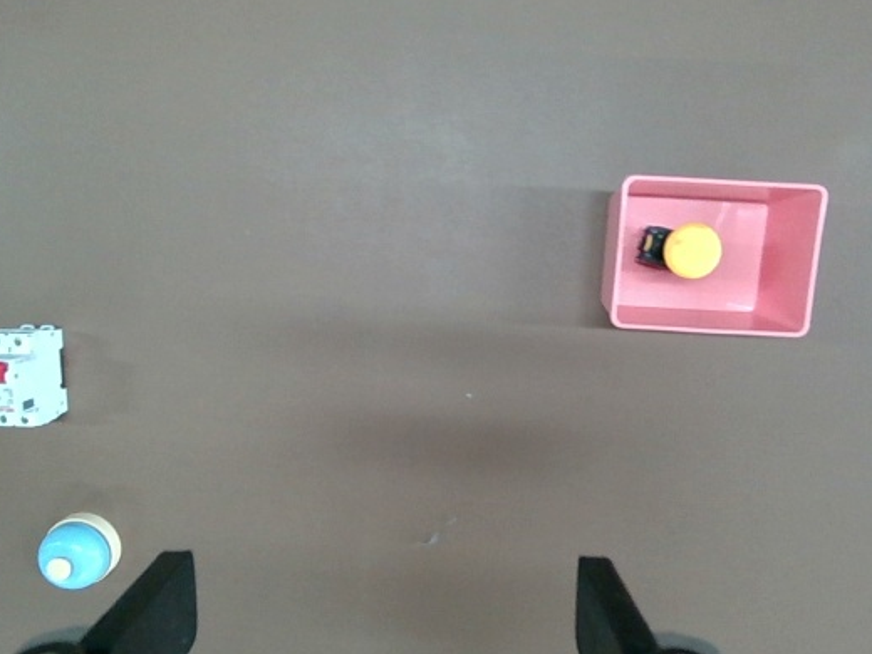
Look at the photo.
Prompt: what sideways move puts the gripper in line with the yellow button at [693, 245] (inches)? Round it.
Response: From here, 8 in right.

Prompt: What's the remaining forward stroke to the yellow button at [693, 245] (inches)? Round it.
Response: About 12 in.

